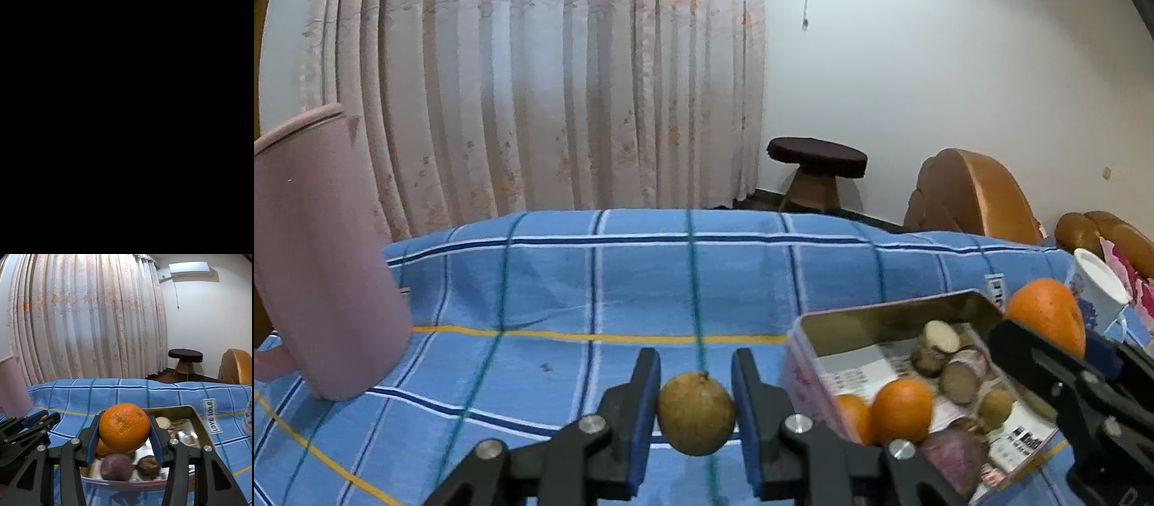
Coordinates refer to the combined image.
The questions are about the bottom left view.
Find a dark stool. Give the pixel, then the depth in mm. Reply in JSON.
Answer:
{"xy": [185, 358], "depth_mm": 1698}

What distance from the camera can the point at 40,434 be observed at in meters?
0.098

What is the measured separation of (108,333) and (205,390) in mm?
1203

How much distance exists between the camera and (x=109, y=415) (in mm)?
97

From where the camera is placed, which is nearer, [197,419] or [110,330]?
[197,419]

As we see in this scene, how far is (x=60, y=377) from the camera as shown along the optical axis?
1.002 meters

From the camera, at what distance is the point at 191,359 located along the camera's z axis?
1650mm

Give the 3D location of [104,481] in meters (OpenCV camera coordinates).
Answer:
(-0.025, 0.121, 0.103)

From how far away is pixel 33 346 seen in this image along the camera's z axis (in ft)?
2.348

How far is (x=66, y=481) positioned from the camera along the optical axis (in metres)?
0.036

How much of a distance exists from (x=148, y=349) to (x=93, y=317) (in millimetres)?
1115

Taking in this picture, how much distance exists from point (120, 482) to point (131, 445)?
69 millimetres

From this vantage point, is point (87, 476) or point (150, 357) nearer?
point (87, 476)

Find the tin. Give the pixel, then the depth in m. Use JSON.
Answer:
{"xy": [198, 419], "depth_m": 0.189}

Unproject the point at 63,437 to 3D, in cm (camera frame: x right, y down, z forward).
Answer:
(-14.4, 13.0, 22.4)

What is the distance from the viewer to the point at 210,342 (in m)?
1.762

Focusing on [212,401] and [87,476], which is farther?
[212,401]

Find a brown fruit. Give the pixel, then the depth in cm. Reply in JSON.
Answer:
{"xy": [149, 466], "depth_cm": 13.6}

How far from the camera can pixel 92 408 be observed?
0.983 feet

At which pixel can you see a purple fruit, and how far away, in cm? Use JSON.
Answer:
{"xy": [116, 467], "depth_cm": 11.9}

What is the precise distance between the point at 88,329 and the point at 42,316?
49.0cm
